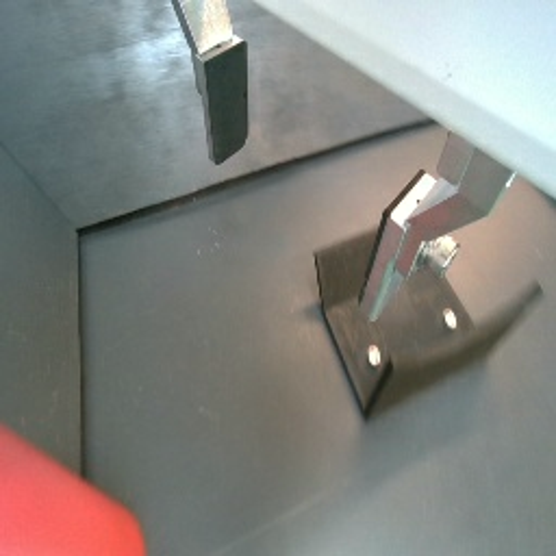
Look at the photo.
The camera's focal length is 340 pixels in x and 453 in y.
viewer distance to the spot at pixel [85, 292]	12 in
3D distance between the spot at pixel [51, 44] and the spot at pixel [100, 418]	10 in
distance camera to the spot at pixel [81, 422]	10 in
camera depth of the spot at pixel [51, 44]	13 in
